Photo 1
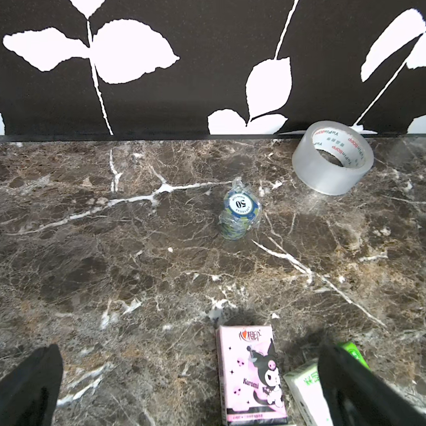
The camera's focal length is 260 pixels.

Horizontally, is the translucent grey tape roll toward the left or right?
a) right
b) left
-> a
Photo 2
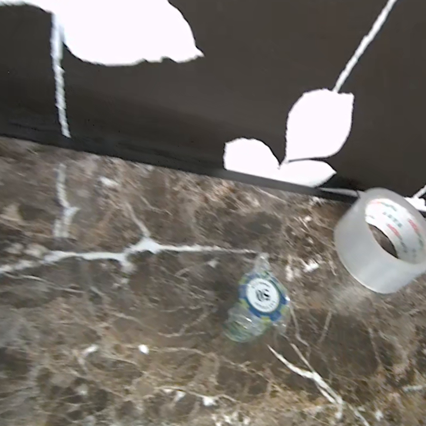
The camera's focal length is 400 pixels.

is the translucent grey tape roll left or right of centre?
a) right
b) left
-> a
